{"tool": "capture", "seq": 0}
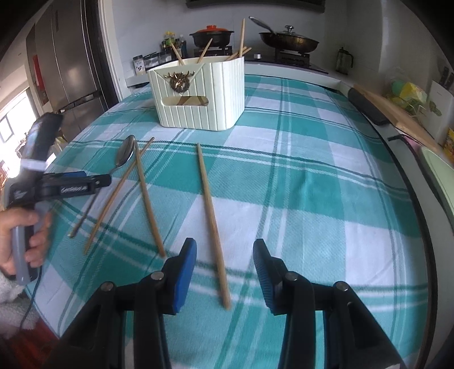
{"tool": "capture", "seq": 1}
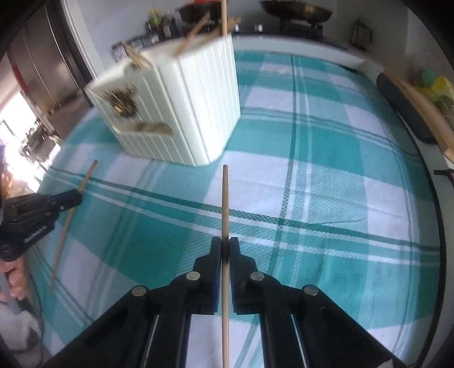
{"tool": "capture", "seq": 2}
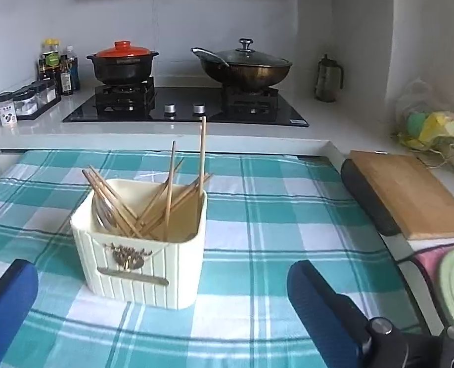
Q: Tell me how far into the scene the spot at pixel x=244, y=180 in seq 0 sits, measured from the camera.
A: approximately 0.213 m
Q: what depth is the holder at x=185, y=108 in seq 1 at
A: approximately 0.129 m
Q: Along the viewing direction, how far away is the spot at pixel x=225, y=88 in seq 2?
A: approximately 0.999 m
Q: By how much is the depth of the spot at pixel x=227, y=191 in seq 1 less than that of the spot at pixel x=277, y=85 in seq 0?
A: 0.345 m
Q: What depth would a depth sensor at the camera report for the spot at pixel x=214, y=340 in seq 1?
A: approximately 0.108 m
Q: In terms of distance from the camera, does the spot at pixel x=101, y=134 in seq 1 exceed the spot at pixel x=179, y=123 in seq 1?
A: yes
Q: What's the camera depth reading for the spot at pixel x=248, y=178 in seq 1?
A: approximately 0.181 m
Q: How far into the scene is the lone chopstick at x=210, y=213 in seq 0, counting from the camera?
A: approximately 0.184 m
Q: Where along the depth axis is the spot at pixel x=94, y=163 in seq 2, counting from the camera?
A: approximately 0.711 m
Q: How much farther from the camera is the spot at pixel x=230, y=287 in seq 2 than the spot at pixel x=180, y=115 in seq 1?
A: 0.298 m
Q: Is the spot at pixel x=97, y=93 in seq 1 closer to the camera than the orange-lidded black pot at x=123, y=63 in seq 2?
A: yes
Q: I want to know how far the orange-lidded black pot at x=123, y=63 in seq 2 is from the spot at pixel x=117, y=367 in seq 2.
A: approximately 0.871 m
